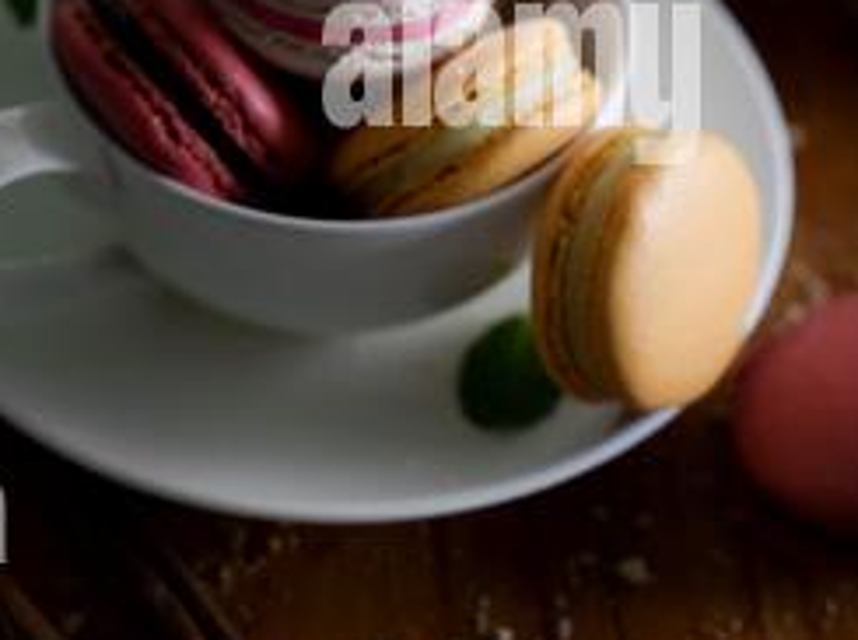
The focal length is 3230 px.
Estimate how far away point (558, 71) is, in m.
0.467
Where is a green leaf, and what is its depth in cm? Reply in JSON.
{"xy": [506, 379], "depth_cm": 47.4}
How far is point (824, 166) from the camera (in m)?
0.548
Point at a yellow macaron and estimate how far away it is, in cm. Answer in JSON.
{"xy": [646, 267], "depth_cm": 46.2}
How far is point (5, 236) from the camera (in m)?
0.488
